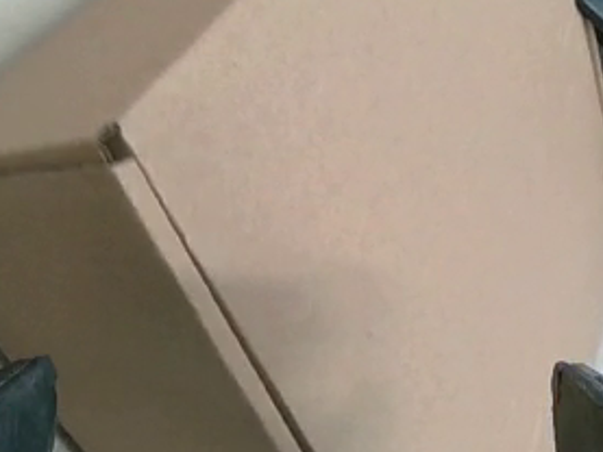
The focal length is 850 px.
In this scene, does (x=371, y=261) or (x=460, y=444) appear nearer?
(x=371, y=261)

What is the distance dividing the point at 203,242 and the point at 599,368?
515mm

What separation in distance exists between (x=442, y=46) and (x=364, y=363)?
3.60 inches

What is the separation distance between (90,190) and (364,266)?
70mm

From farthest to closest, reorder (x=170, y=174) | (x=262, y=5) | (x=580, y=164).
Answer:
1. (x=580, y=164)
2. (x=262, y=5)
3. (x=170, y=174)

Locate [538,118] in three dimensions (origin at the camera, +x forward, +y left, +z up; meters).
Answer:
(0.287, -0.081, 0.037)

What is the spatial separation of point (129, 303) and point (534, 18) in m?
0.204

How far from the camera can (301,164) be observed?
0.160m

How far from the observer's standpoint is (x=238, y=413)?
149mm

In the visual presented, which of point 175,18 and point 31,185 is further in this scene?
point 175,18

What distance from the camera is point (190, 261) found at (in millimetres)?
132

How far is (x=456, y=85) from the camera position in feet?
0.744

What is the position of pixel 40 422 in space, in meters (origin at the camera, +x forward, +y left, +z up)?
(0.141, 0.043, -0.032)

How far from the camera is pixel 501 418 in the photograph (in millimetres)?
241

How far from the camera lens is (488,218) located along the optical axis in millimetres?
242

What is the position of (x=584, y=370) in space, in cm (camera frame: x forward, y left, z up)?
(13.4, -4.6, -2.3)

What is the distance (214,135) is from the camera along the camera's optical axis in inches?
5.45

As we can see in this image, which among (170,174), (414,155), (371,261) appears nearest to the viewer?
(170,174)

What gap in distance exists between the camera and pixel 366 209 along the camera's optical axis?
18.0 centimetres

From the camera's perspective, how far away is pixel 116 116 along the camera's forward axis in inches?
4.80

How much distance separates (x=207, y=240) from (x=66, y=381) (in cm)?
5.8

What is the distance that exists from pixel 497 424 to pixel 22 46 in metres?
0.158
